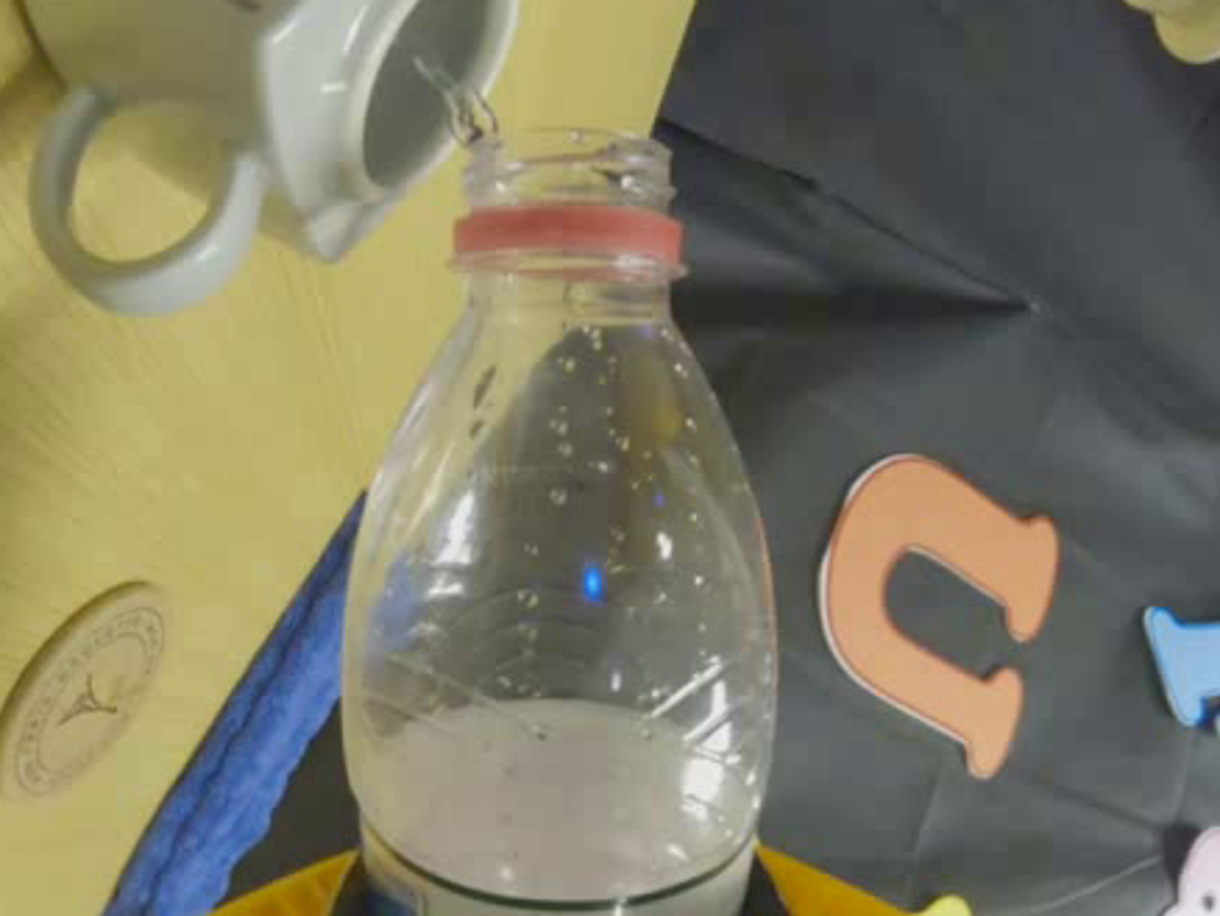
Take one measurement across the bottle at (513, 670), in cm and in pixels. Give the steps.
Real size ≈ 5.4 cm
Endpoints: (343, 670), (775, 670)
Apparent size = 775 - 343 = 432 px
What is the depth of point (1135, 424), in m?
0.803
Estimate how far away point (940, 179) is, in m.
0.801
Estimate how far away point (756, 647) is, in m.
0.112
